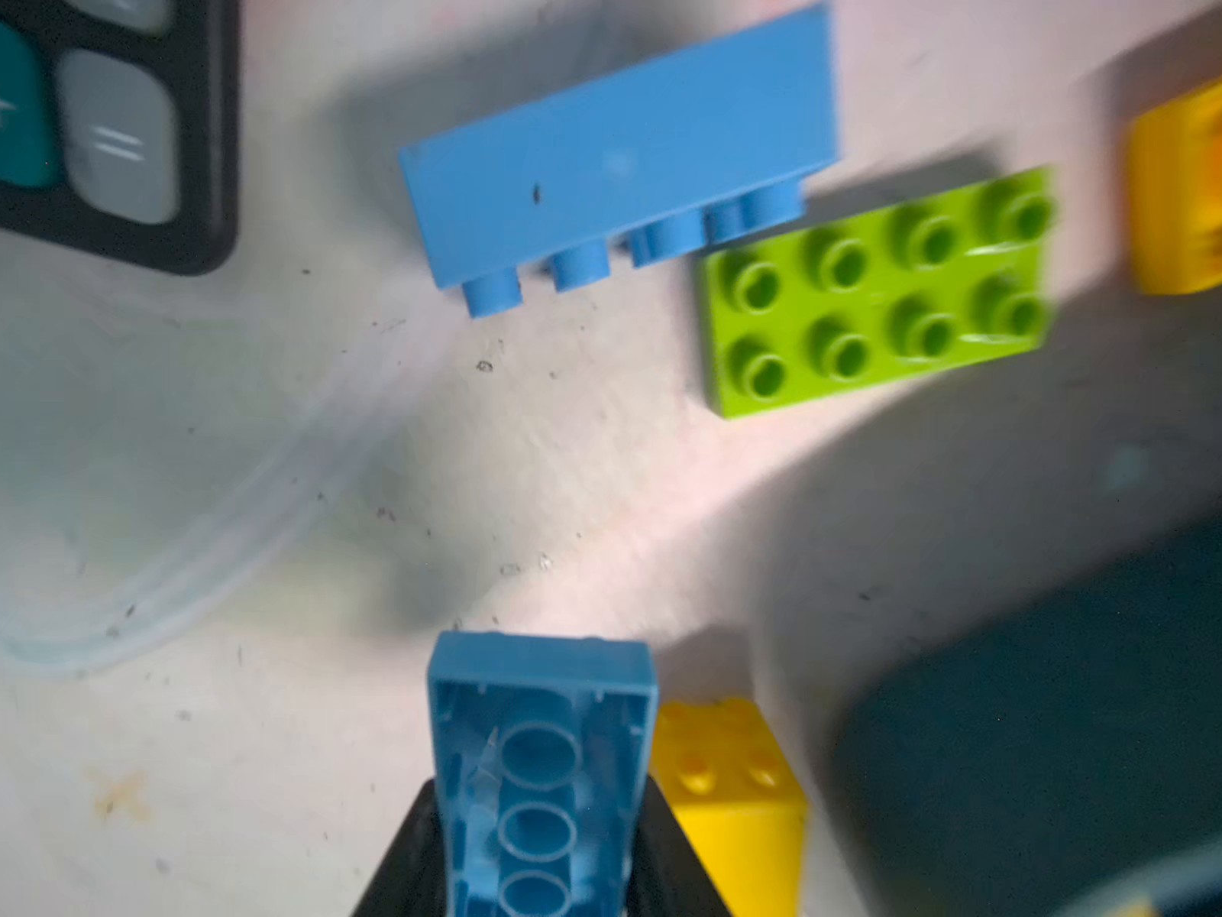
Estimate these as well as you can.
Operator: Suppose the black calculator doesn't move. Would the yellow brick @ [718, 766] have to travel farther from the camera or closer to the camera to reach it?
Robot: Closer
Operator: From the camera's viewpoint, does the yellow brick @ [718, 766] sit closer or farther than the small blue brick @ [687, 141]?
Robot: Farther
Operator: To bring the black calculator to the small blue brick @ [687, 141], is the motion to the right or to the left in the image?
Robot: Right
Operator: Which way, left or right, should the black calculator be dragged across the image to reach the yellow brick @ [718, 766]?
Robot: Right
Operator: in the picture, is the yellow brick @ [718, 766] down or up relative to the black calculator?
Robot: Down
Operator: Down or up in the picture: which way must the yellow brick @ [718, 766] go to end up at the small blue brick @ [687, 141]?
Robot: Up
